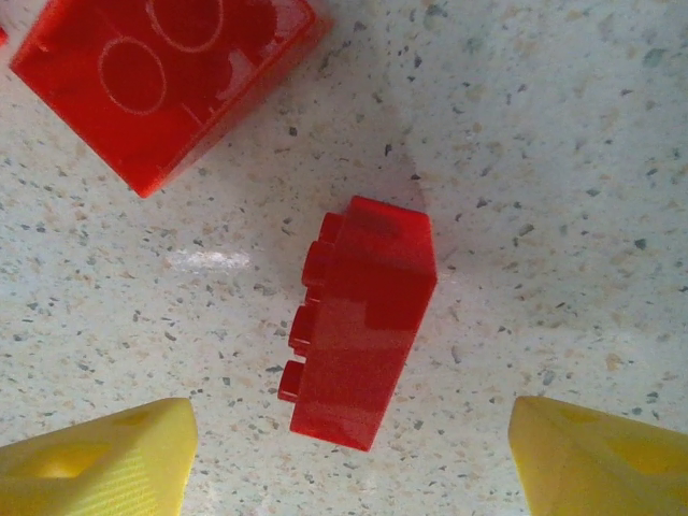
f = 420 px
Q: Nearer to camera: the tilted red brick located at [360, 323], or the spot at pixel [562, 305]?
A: the tilted red brick located at [360, 323]
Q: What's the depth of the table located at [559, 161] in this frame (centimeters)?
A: about 9.1 cm
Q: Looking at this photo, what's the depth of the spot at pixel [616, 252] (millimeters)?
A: about 98 mm
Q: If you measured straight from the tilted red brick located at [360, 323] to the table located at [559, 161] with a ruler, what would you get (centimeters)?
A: about 5.6 cm
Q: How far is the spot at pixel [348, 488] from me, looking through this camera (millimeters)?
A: about 151 mm
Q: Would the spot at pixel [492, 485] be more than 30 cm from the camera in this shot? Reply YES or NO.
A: NO
